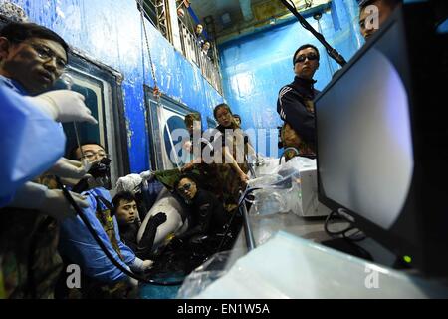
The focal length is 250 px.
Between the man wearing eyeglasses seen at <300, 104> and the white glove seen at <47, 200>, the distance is 1.4 meters.
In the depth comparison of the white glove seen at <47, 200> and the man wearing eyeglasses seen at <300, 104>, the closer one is the white glove.
